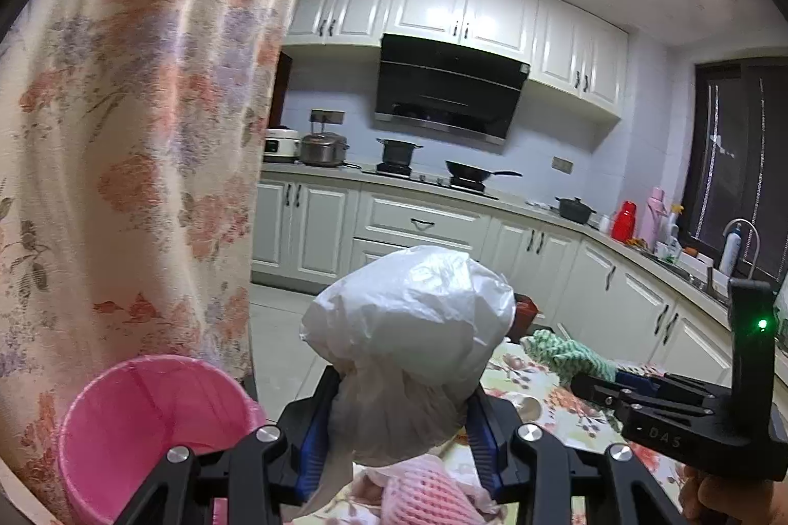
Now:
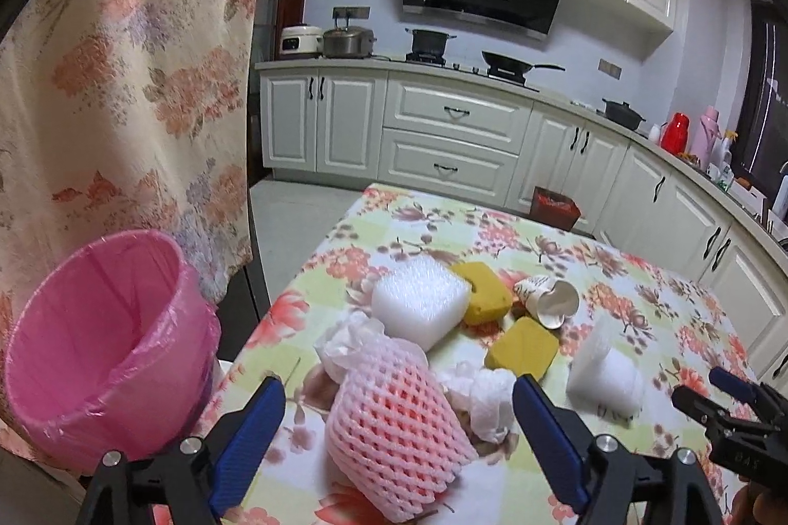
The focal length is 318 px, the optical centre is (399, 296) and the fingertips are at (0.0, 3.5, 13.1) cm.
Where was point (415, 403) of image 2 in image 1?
[444, 492]
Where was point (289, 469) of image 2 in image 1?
out of view
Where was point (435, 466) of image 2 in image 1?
out of view
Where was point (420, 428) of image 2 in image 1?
[450, 507]
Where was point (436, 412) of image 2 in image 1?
[457, 497]
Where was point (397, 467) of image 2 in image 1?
out of view
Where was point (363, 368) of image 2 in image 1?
[407, 474]
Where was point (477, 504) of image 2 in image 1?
out of view
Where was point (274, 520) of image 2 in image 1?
out of view
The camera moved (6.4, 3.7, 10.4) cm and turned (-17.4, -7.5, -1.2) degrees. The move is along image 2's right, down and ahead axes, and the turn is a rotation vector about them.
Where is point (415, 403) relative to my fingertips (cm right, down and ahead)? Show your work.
Same point in image 1: (444, 492)
Lens distortion: too large to triangulate
Depth by eye ≈ 17.6 cm
Right of the camera ≈ 0.9 cm
Down from the camera ≈ 6.2 cm
From the fingertips = (right, down, depth) − fingertips = (0.9, 6.2, 17.6) − (0.0, 3.5, 13.1) = (0.9, 2.7, 4.5) cm
Between the fingers? no
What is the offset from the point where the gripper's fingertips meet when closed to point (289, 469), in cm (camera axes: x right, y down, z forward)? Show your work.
Same point in image 1: out of view, so can't triangulate
Depth by eye ≈ 19.0 cm
Right of the camera ≈ -7.7 cm
Down from the camera ≈ 12.2 cm
From the fingertips = (right, down, depth) − fingertips = (-7.7, 12.2, 19.0) − (0.0, 3.5, 13.1) = (-7.7, 8.7, 5.9) cm
Between the fingers? no
